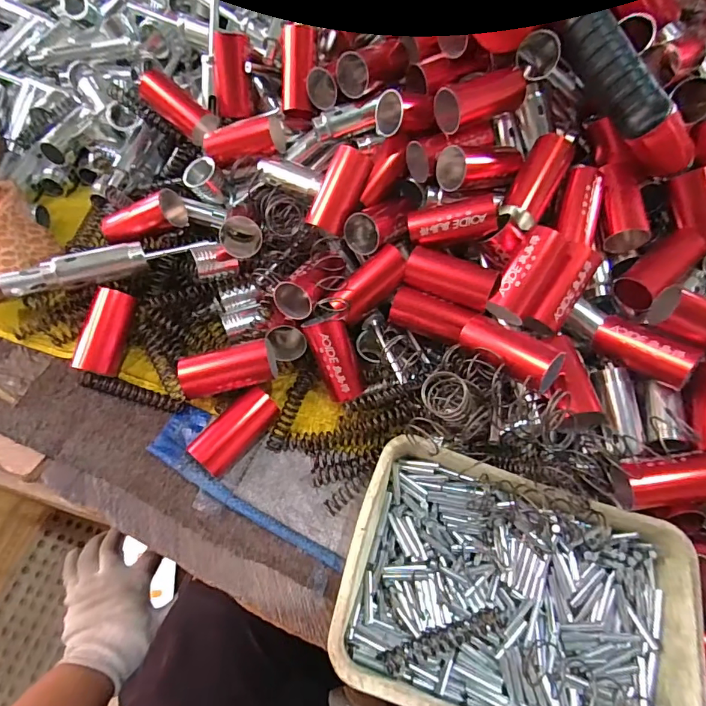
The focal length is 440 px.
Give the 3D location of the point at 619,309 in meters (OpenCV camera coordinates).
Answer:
(0.210, -0.034, 0.350)

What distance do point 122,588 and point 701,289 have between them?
582 millimetres

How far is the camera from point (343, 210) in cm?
32.3

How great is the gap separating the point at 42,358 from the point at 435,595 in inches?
12.99

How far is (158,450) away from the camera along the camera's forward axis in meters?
0.30

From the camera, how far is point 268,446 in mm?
320

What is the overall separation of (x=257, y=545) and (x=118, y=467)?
0.363ft

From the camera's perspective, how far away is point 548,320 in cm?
30.1

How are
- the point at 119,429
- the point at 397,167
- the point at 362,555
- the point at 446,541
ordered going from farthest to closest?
the point at 397,167 > the point at 119,429 > the point at 446,541 > the point at 362,555

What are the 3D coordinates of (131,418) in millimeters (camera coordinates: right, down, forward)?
(-162, 48, 324)

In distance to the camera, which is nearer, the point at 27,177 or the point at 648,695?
the point at 648,695

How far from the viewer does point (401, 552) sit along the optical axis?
0.921 ft

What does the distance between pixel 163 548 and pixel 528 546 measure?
0.23m

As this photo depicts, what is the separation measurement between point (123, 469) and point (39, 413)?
0.253 ft

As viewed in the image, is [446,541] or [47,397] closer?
[446,541]

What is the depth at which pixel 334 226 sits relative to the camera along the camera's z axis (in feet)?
1.06

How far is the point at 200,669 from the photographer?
33.5cm

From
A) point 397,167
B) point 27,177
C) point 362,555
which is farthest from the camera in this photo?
point 27,177

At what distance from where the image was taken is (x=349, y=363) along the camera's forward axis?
0.33 metres

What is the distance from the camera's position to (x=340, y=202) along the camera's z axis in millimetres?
323

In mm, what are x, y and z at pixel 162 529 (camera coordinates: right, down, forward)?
(-124, 115, 290)

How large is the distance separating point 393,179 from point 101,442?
0.963 ft

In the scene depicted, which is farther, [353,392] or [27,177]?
[27,177]
